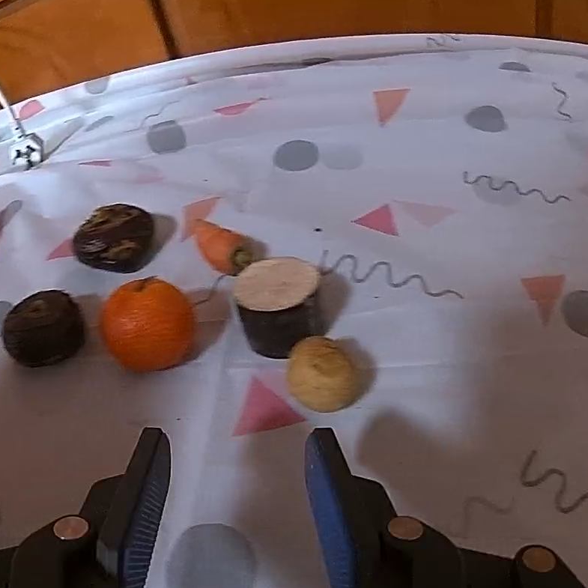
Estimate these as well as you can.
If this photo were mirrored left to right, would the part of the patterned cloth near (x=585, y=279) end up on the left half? yes
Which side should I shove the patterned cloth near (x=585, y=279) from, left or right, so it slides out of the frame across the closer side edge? left
